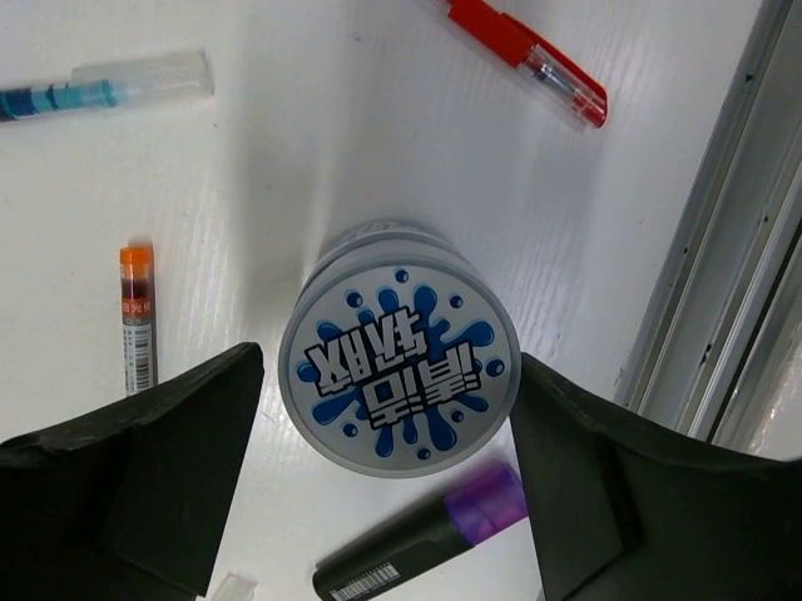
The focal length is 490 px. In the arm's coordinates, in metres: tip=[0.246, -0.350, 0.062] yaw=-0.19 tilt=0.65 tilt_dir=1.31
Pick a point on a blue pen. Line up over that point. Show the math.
Blue pen: at (100, 90)
Going straight down, the gripper lands at: (380, 360)
Gap right in the picture ≈ -0.094 m
Gap up in the picture ≈ 0.083 m
Picture right, in the arm's axes = (cos(yaw), sin(yaw)) = (cos(-0.19), sin(-0.19)) = (0.982, -0.189)
Picture up, in the arm's axes = (-sin(yaw), cos(yaw)) = (0.189, 0.982)
Move = gap right × picture right + gap up × picture up = -0.094 × (0.982, -0.189) + 0.083 × (0.189, 0.982) = (-0.077, 0.099) m
Goal = tip + move = (0.246, -0.350) + (-0.077, 0.099) = (0.169, -0.251) m
Length of the move = √((-0.077)² + 0.099²) = 0.125 m
Lined up before the move (within 0.02 m)? 0.125 ≥ 0.02, so no
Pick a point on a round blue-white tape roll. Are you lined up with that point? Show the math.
Round blue-white tape roll: at (399, 363)
Going straight down, the gripper lands at: (380, 360)
Gap right in the picture ≈ 0.004 m
Gap up in the picture ≈ 0.008 m
Picture right, in the arm's axes = (cos(yaw), sin(yaw)) = (cos(-0.19), sin(-0.19)) = (0.982, -0.189)
Picture up, in the arm's axes = (-sin(yaw), cos(yaw)) = (0.189, 0.982)
Move = gap right × picture right + gap up × picture up = 0.004 × (0.982, -0.189) + 0.008 × (0.189, 0.982) = (0.005, 0.007) m
Goal = tip + move = (0.246, -0.350) + (0.005, 0.007) = (0.251, -0.343) m
Length of the move = √(0.005² + 0.007²) = 0.009 m
Lined up (within 0.02 m)? 0.009 < 0.02, so yes
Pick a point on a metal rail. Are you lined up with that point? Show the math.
Metal rail: at (733, 249)
Going straight down, the gripper lands at: (380, 360)
Gap right in the picture ≈ 0.144 m
Gap up in the picture ≈ 0.028 m
Picture right, in the arm's axes = (cos(yaw), sin(yaw)) = (cos(-0.19), sin(-0.19)) = (0.982, -0.189)
Picture up, in the arm's axes = (-sin(yaw), cos(yaw)) = (0.189, 0.982)
Move = gap right × picture right + gap up × picture up = 0.144 × (0.982, -0.189) + 0.028 × (0.189, 0.982) = (0.147, 0.000) m
Goal = tip + move = (0.246, -0.350) + (0.147, 0.000) = (0.393, -0.350) m
Length of the move = √(0.147² + 0.000²) = 0.147 m
Lined up (within 0.02 m)? 0.147 ≥ 0.02, so no
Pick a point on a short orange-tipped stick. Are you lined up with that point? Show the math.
Short orange-tipped stick: at (137, 319)
Going straight down, the gripper lands at: (380, 360)
Gap right in the picture ≈ -0.091 m
Gap up in the picture ≈ 0.002 m
Picture right, in the arm's axes = (cos(yaw), sin(yaw)) = (cos(-0.19), sin(-0.19)) = (0.982, -0.189)
Picture up, in the arm's axes = (-sin(yaw), cos(yaw)) = (0.189, 0.982)
Move = gap right × picture right + gap up × picture up = -0.091 × (0.982, -0.189) + 0.002 × (0.189, 0.982) = (-0.089, 0.019) m
Goal = tip + move = (0.246, -0.350) + (-0.089, 0.019) = (0.157, -0.331) m
Length of the move = √((-0.089)² + 0.019²) = 0.091 m
Lined up (within 0.02 m)? 0.091 ≥ 0.02, so no
